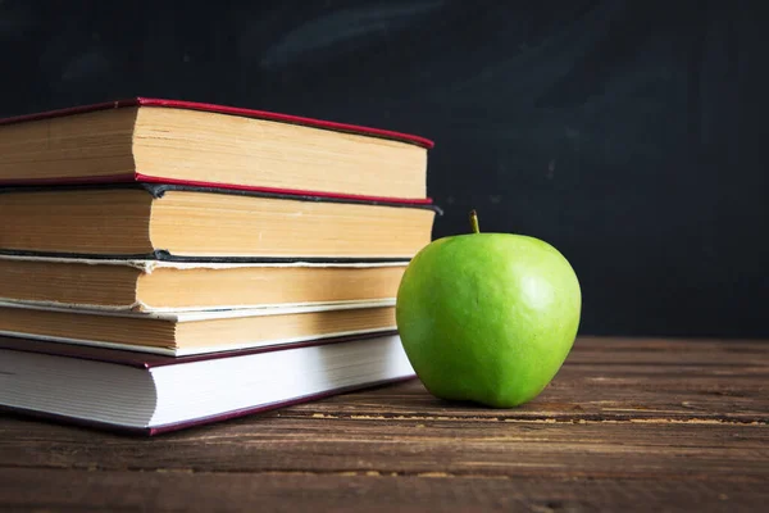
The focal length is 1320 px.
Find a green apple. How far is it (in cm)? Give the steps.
Position in the image: (488, 317)
Opposite edges: (399, 330), (581, 299)
Size in pixels = sqrt((581 - 399)**2 + (330 - 299)**2) = 185 px
Real size ~ 8.0 cm
Depth = focal length * real size / size in pixels = 1320 * 8.0 / 185 = 57.1 cm
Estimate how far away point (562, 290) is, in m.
0.578
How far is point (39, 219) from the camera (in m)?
0.568
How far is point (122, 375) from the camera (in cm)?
52.3
